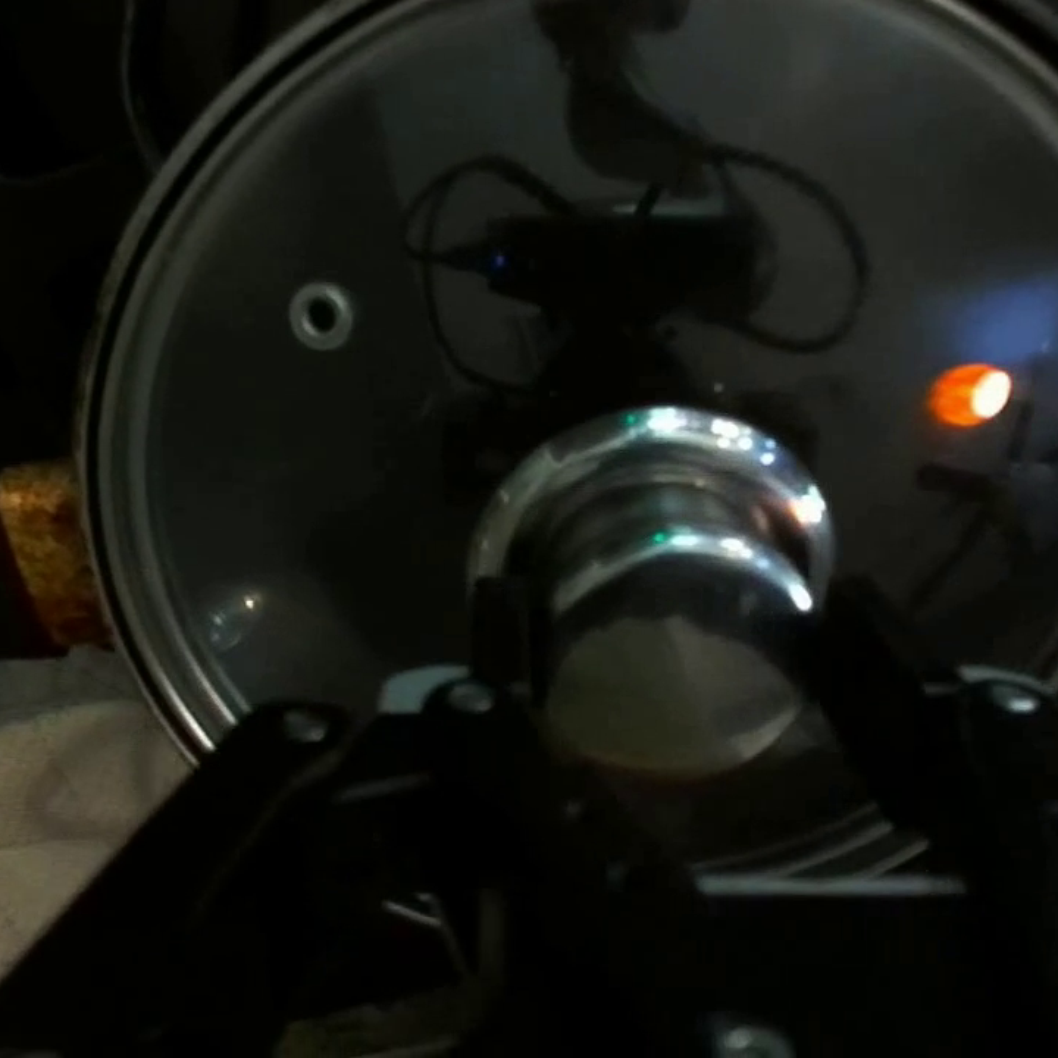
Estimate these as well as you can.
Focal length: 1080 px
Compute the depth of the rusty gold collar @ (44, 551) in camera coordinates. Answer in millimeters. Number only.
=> 193
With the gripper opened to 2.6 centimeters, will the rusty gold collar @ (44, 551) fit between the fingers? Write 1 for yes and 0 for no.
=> 1
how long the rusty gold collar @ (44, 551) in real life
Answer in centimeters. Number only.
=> 3.5
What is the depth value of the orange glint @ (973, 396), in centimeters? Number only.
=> 18.4
